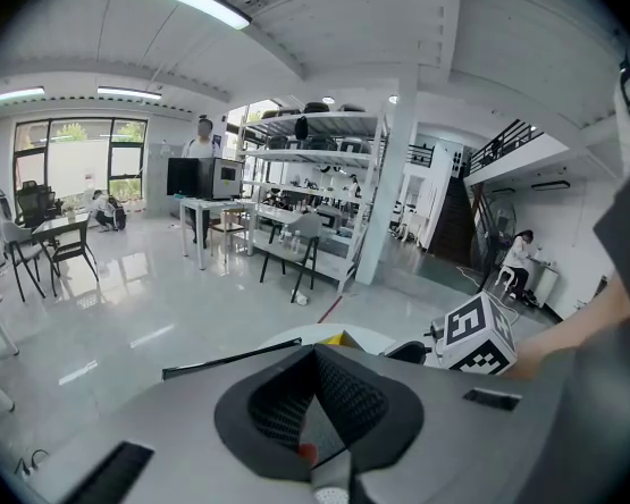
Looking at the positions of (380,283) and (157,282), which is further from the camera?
(380,283)

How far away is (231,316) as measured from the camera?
4.291 feet

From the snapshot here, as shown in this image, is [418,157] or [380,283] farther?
[418,157]

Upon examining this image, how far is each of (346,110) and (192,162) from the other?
1.913 meters

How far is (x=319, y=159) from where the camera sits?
2042 mm

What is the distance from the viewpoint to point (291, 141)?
78.09 inches

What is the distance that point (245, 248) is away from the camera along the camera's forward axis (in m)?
2.660

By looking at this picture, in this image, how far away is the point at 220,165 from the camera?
1.666m

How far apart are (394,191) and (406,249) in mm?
2067

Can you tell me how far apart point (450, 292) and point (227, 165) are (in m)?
3.286

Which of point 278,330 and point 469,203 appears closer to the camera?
point 278,330

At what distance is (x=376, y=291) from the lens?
2115 millimetres

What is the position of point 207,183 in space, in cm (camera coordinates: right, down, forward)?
(-122.3, -78.8, 169.6)

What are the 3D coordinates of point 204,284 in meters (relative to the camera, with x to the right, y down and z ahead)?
(-1.163, 0.336, 1.613)

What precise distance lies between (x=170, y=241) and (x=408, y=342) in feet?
11.104

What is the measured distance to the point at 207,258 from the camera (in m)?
2.126

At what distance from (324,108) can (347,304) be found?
7.504 ft

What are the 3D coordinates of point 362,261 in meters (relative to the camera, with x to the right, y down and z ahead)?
(0.648, 0.130, 2.273)

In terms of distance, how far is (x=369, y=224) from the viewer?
2117mm

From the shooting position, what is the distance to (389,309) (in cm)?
178.3

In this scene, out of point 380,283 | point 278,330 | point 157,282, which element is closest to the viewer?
point 278,330

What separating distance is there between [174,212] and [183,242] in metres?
3.023

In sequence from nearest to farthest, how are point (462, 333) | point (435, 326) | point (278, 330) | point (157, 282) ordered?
1. point (462, 333)
2. point (435, 326)
3. point (278, 330)
4. point (157, 282)
